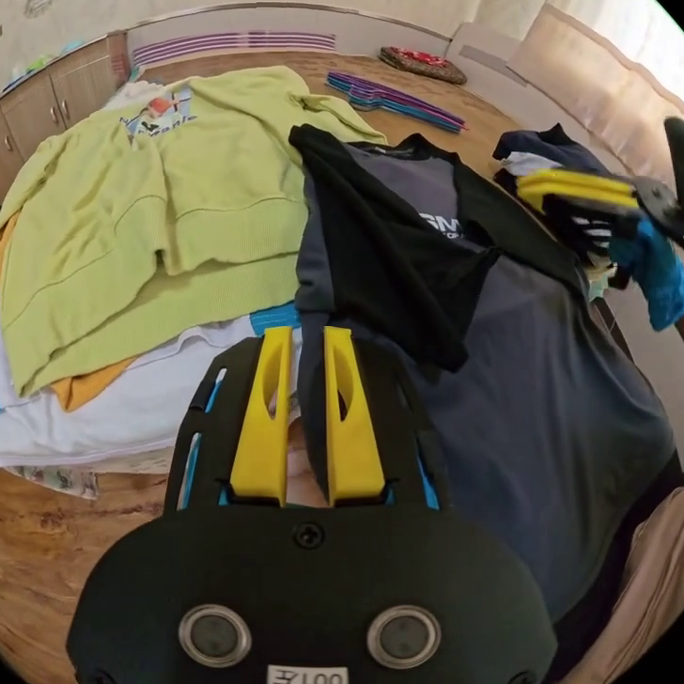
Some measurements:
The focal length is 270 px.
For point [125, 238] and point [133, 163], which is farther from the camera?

point [133, 163]

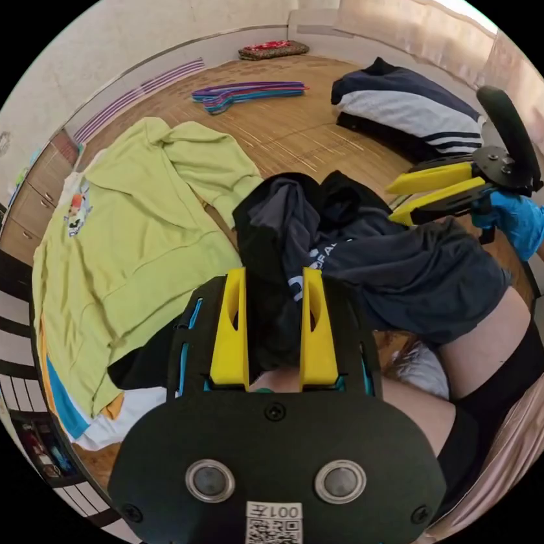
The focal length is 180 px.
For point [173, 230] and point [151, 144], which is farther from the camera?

point [151, 144]

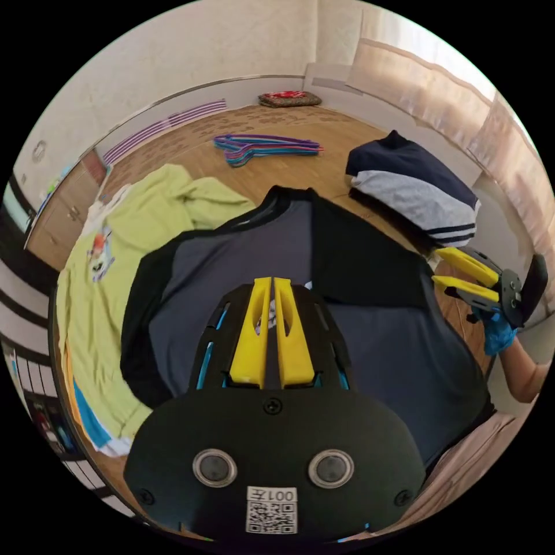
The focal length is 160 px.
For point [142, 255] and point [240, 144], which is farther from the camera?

point [240, 144]

